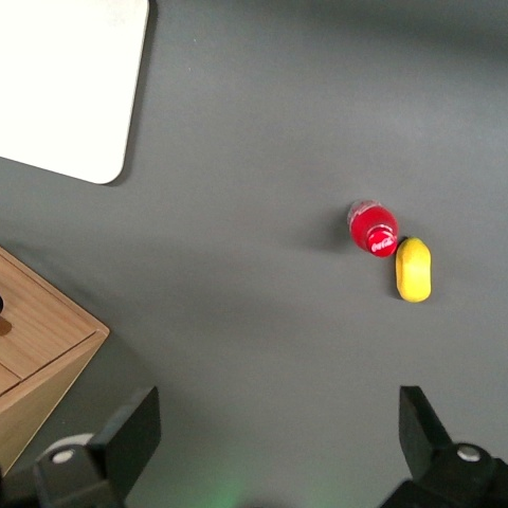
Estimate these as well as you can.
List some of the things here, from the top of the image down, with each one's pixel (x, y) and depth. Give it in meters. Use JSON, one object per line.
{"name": "red Coca-Cola bottle", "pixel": [373, 227], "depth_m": 0.389}
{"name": "yellow sponge", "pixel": [413, 257], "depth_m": 0.503}

